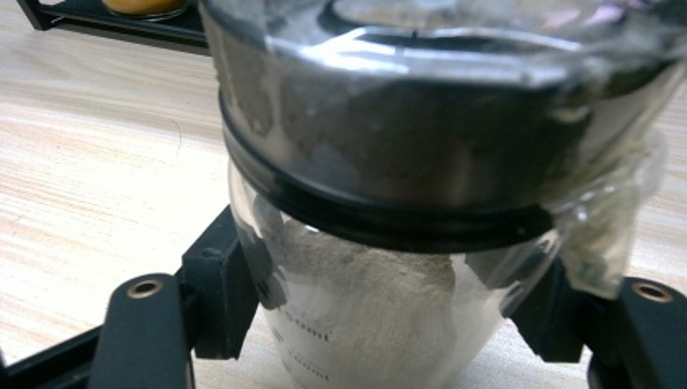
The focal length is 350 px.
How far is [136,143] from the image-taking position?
18.7 cm

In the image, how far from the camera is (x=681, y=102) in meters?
0.23

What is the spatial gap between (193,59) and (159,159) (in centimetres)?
11.1

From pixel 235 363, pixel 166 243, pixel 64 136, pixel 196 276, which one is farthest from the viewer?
pixel 64 136

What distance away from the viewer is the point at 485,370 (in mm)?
113

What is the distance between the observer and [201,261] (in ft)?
0.23

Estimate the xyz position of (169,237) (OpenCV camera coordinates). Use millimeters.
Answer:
(-72, 18, 146)

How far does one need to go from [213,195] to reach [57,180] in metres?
0.08

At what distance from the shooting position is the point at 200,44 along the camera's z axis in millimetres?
265

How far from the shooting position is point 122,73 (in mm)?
237

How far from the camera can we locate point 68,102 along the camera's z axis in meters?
0.21

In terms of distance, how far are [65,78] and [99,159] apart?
0.10m

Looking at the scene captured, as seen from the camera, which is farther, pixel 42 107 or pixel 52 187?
pixel 42 107

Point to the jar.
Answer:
(405, 243)

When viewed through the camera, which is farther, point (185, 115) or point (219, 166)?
point (185, 115)

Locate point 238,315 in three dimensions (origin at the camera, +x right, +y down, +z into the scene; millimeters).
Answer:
(-23, 26, 77)

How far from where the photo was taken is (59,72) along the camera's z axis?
9.32 inches

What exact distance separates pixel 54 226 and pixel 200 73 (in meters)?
0.14
